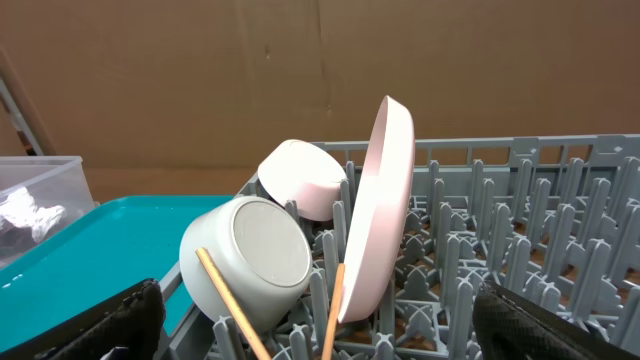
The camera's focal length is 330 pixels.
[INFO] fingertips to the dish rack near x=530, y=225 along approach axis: 24.5 centimetres.
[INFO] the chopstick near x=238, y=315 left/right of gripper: Left.
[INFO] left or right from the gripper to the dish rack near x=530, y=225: Right.
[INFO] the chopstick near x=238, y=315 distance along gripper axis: 8.5 centimetres.
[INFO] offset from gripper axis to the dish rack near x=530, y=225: 24.4 centimetres right / 13.1 centimetres down.
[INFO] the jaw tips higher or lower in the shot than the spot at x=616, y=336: Higher.
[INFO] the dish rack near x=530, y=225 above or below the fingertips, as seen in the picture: Above.
